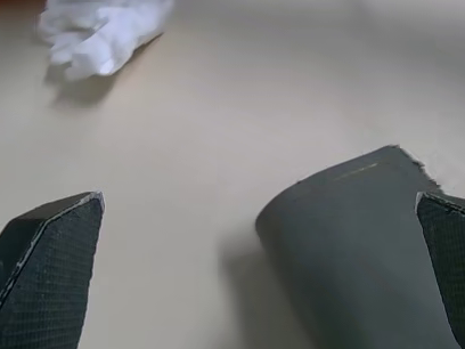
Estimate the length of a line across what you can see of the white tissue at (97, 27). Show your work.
Real size ≈ 7.2 cm
Edges: (50, 43), (173, 4)
Size in pixels = √((173 - 50)² + (43 - 4)²) = 129 px
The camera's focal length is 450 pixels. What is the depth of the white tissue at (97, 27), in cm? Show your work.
Distance = focal length · real size / size in pixels = 450 · 7.2 / 129 = 25.1 cm
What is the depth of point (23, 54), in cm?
25.8
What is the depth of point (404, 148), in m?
0.201
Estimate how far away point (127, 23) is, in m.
0.242
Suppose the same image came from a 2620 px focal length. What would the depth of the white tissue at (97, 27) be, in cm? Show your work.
Distance = focal length · real size / size in pixels = 2620 · 7.2 / 129 = 146.2 cm
